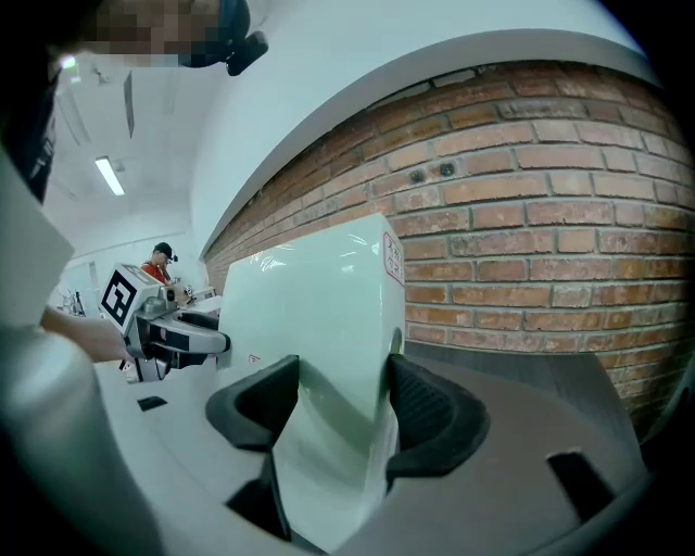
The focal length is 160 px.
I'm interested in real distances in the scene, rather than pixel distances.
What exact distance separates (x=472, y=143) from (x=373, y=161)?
0.839 feet

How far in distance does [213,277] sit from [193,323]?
3113 millimetres

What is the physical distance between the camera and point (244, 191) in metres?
0.700

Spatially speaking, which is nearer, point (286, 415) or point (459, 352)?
point (286, 415)

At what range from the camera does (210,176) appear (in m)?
1.083

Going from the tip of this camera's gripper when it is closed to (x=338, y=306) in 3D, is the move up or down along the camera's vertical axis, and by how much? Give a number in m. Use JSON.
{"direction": "up", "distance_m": 0.035}

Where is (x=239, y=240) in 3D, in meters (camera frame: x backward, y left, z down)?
(-1.156, 0.831, -0.276)

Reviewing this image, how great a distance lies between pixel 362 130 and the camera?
15.38 inches

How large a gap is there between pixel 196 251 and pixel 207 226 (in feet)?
7.427

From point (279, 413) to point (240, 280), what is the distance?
4.75 inches

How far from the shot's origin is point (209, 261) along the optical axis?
2.477 m

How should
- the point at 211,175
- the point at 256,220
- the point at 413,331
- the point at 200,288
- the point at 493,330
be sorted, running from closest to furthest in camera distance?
the point at 493,330
the point at 413,331
the point at 256,220
the point at 211,175
the point at 200,288

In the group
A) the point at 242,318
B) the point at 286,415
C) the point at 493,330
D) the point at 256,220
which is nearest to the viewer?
the point at 286,415

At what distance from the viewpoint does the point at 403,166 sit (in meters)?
0.359

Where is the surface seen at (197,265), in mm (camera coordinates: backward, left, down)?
(-2898, 3243, -222)

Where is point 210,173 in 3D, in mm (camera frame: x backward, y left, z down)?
(-1071, 1191, -905)

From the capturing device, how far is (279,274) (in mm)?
119

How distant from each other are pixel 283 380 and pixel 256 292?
0.079m

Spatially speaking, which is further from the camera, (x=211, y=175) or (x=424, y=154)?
(x=211, y=175)

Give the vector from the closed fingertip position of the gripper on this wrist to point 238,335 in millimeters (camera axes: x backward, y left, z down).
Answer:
(-29, 94, 3)

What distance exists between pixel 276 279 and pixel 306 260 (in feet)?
0.101

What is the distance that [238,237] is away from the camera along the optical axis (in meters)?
1.165

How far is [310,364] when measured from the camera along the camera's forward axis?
96 millimetres

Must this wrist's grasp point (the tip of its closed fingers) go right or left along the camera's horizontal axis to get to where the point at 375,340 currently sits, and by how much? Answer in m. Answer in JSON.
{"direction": "right", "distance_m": 0.023}

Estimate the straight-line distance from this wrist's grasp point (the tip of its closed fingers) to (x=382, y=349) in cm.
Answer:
3.9

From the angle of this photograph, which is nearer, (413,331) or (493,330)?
(493,330)

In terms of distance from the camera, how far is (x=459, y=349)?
0.364 meters
